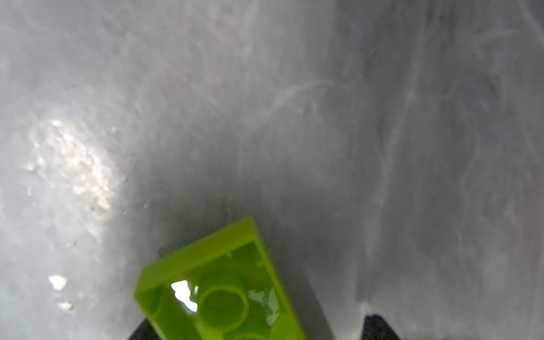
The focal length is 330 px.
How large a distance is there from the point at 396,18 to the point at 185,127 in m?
0.06

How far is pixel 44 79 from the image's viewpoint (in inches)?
2.86

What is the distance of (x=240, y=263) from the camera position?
83mm

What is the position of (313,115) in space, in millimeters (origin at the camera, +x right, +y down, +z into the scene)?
(10, -13, 85)

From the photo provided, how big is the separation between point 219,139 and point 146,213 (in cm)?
2.7

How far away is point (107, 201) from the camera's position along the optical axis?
8.4 cm

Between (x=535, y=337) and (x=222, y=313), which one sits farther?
(x=535, y=337)

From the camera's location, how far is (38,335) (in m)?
0.09

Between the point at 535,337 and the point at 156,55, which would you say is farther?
the point at 535,337

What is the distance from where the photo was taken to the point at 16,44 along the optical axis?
6.9 centimetres

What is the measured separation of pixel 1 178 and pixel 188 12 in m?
0.06

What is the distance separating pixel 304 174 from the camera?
0.295 ft

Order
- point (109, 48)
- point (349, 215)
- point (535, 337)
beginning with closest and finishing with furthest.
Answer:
point (109, 48) < point (349, 215) < point (535, 337)

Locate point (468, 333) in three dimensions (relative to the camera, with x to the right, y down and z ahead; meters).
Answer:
(0.069, 0.053, 0.120)

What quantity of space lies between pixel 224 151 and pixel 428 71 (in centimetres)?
5.7

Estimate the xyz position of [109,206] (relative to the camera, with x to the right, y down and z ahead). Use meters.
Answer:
(-0.041, 0.009, 0.085)

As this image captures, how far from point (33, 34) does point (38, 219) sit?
4.2 centimetres

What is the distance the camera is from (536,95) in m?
0.09

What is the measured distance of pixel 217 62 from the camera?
0.08 metres

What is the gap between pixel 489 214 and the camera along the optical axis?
10.4 cm

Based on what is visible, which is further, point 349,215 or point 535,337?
point 535,337

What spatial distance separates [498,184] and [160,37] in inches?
4.06

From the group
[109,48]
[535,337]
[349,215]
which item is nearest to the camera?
[109,48]
